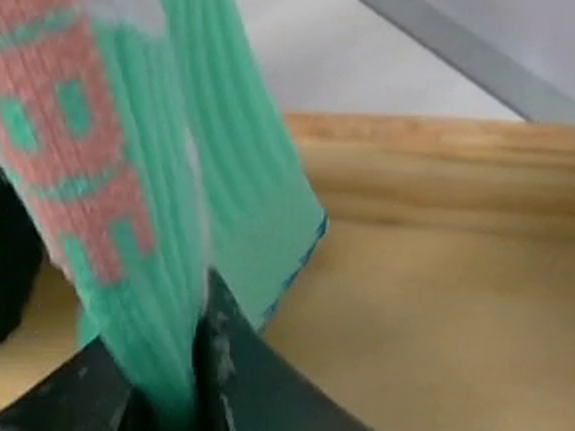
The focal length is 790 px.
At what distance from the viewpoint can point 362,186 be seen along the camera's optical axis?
0.297m

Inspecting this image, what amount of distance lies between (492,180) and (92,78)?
23.6 centimetres

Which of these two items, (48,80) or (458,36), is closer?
(48,80)

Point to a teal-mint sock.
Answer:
[236, 136]

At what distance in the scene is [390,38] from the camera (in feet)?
1.266

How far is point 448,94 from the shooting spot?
0.358 metres

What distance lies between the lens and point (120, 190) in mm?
72

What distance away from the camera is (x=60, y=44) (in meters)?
0.058

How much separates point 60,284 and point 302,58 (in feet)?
0.532

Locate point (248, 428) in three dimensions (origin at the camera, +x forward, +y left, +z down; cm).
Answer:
(8.2, 0.4, 2.2)

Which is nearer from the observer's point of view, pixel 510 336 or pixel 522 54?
pixel 510 336

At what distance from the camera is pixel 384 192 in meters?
0.297

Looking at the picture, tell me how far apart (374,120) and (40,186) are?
22.5 centimetres

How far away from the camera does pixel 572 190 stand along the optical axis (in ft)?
0.912

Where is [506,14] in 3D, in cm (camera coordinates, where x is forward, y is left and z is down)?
(36.5, -9.9, -9.2)

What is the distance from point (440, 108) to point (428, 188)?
74 mm

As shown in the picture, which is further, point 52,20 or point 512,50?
point 512,50

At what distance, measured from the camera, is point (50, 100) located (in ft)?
0.199
